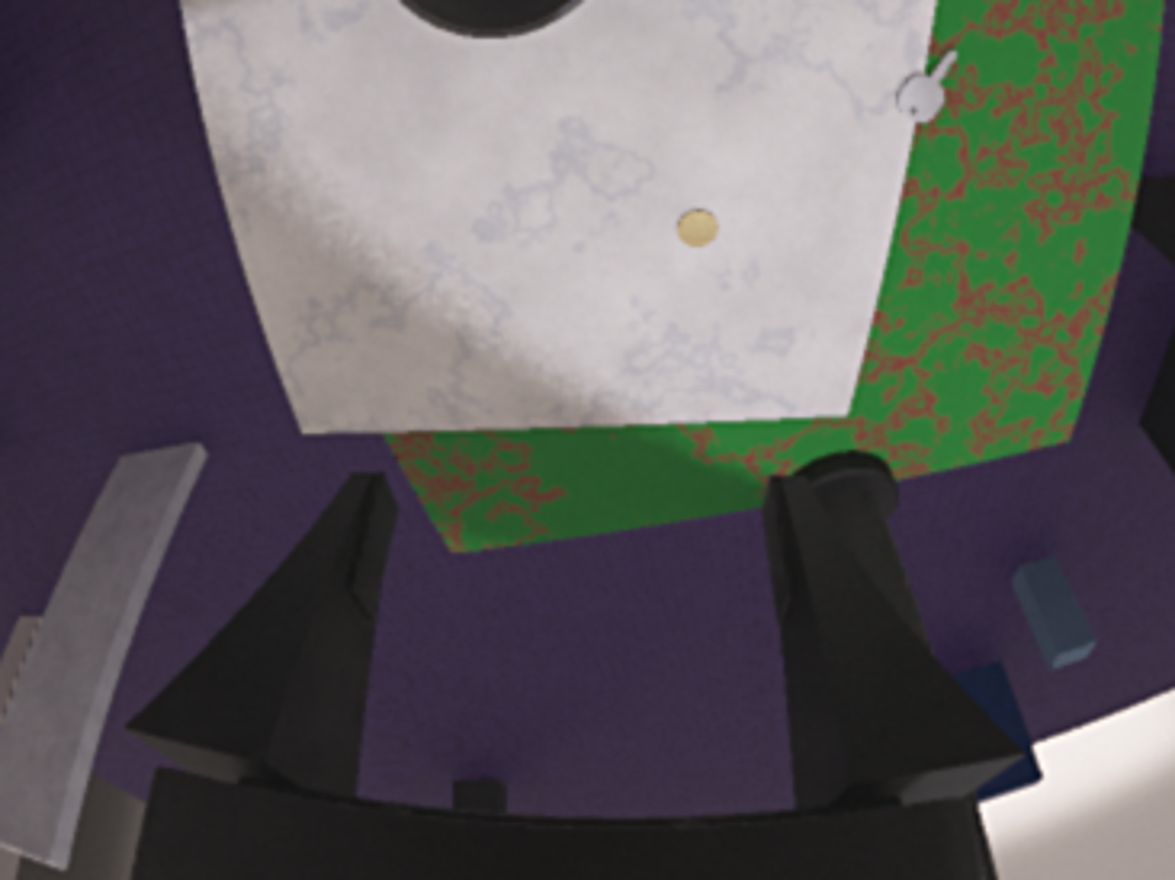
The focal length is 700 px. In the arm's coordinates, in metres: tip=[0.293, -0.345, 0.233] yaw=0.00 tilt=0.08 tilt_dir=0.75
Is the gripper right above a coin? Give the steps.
Coin: at (698, 229)
Going straight down, the gripper lands at: (580, 106)
Error right in the picture ≈ 0.058 m
Error up in the picture ≈ -0.067 m
Picture right, in the arm's axes = (cos(yaw), sin(yaw)) = (cos(0.00), sin(0.00)) = (1.000, 0.000)
Picture up, in the arm's axes = (-sin(yaw), cos(yaw)) = (0.000, 1.000)
Move = error right × picture right + error up × picture up = 0.058 × (1.000, 0.000) + (-0.067) × (0.000, 1.000) = (0.058, -0.067) m
New position = tip + move = (0.293, -0.345) + (0.058, -0.067) = (0.351, -0.412) m
Distance to move = √(0.058² + (-0.067)²) = 0.089 m
Lined up (within 0.02 m)? 0.089 ≥ 0.02, so no
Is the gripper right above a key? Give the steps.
Key: at (922, 91)
Going straight down, the gripper lands at: (580, 106)
Error right in the picture ≈ 0.168 m
Error up in the picture ≈ 0.014 m
Picture right, in the arm's axes = (cos(yaw), sin(yaw)) = (cos(0.00), sin(0.00)) = (1.000, 0.000)
Picture up, in the arm's axes = (-sin(yaw), cos(yaw)) = (0.000, 1.000)
Move = error right × picture right + error up × picture up = 0.168 × (1.000, 0.000) + 0.014 × (0.000, 1.000) = (0.168, 0.014) m
New position = tip + move = (0.293, -0.345) + (0.168, 0.014) = (0.461, -0.331) m
Distance to move = √(0.168² + 0.014²) = 0.169 m
Lined up (within 0.02 m)? 0.169 ≥ 0.02, so no
